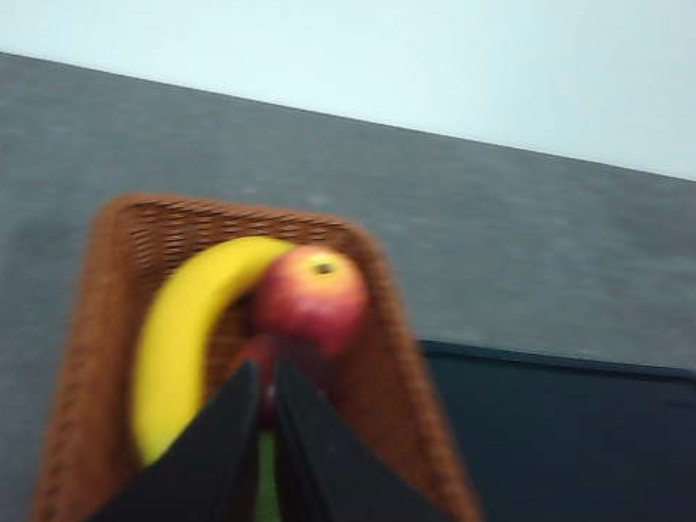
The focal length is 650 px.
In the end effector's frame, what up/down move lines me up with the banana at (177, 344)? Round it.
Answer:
Down by 11 centimetres
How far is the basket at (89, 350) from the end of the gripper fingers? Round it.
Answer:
22 centimetres
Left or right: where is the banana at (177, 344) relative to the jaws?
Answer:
Left
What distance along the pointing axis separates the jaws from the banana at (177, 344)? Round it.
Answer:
20 centimetres
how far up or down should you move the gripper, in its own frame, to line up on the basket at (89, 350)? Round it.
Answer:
Down by 10 centimetres
